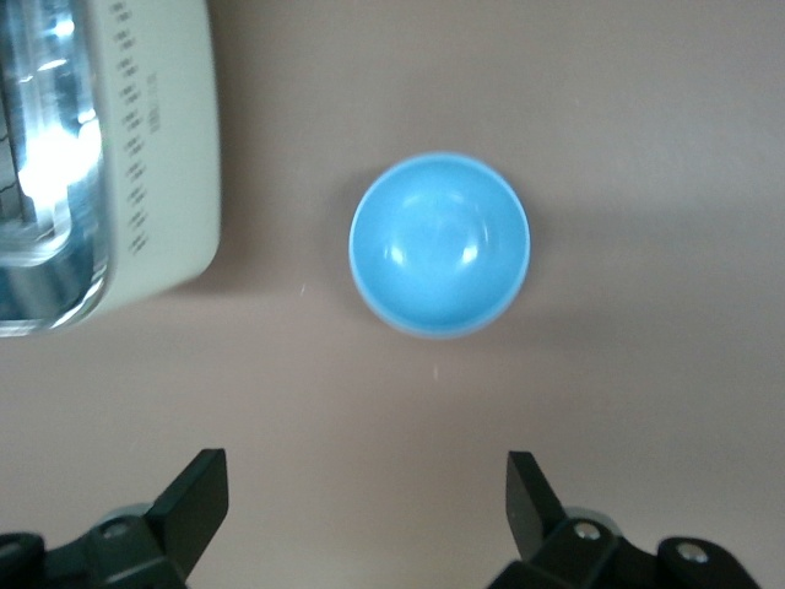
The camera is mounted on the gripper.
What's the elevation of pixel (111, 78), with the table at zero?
Around 155 millimeters
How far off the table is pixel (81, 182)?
Around 169 millimeters
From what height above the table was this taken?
Around 410 millimeters
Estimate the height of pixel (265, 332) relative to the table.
Around 0 millimeters
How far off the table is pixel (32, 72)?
Around 165 millimeters
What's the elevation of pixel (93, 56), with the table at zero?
Around 164 millimeters
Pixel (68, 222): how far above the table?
Around 170 millimeters
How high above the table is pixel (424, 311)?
Around 25 millimeters
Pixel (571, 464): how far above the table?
Around 0 millimeters
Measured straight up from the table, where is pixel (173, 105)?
Around 95 millimeters
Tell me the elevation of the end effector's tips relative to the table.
Around 262 millimeters
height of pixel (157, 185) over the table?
Around 119 millimeters
